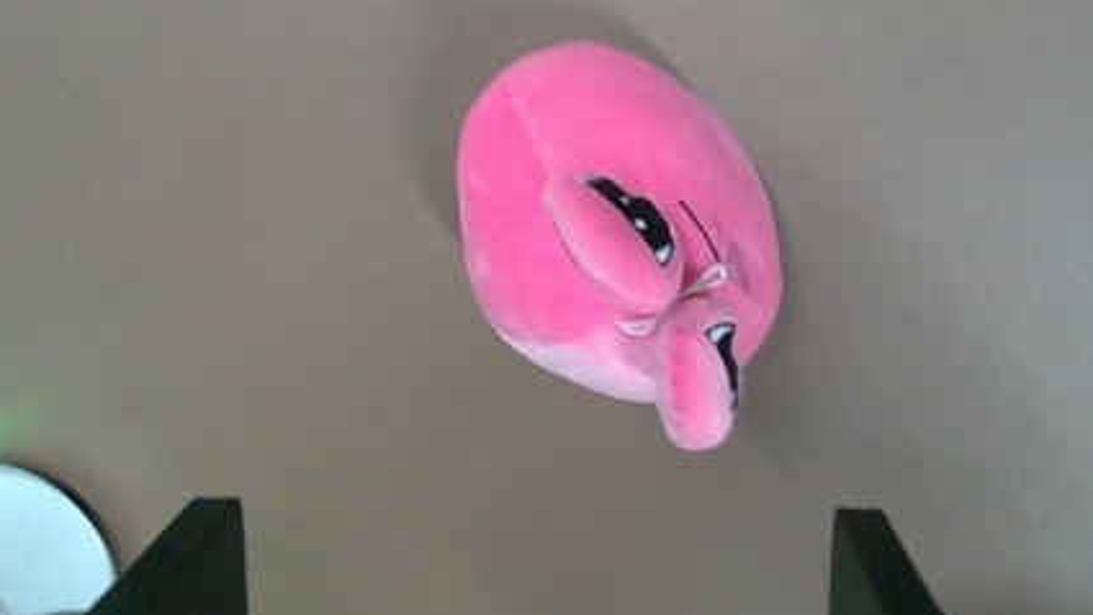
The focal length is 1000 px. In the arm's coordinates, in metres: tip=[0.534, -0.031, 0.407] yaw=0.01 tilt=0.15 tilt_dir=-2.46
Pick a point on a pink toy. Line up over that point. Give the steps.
Pink toy: pixel (621, 232)
Where the gripper would land: (641, 256)
Gap right in the image: about -0.008 m
Gap up in the image: about 0.007 m
Image right, in the arm's axes = (cos(yaw), sin(yaw)) = (cos(0.01), sin(0.01)) = (1.000, 0.010)
Image up, in the arm's axes = (-sin(yaw), cos(yaw)) = (-0.010, 1.000)
Move = gap right * image right + gap up * image up = -0.008 * (1.000, 0.010) + 0.007 * (-0.010, 1.000) = (-0.008, 0.007) m
Target = tip + move = (0.534, -0.031) + (-0.008, 0.007) = (0.526, -0.024) m
Length of the move = sqrt((-0.008)^2 + 0.007^2) = 0.011 m
Lined up already (within 0.02 m)? 0.011 < 0.02, so yes
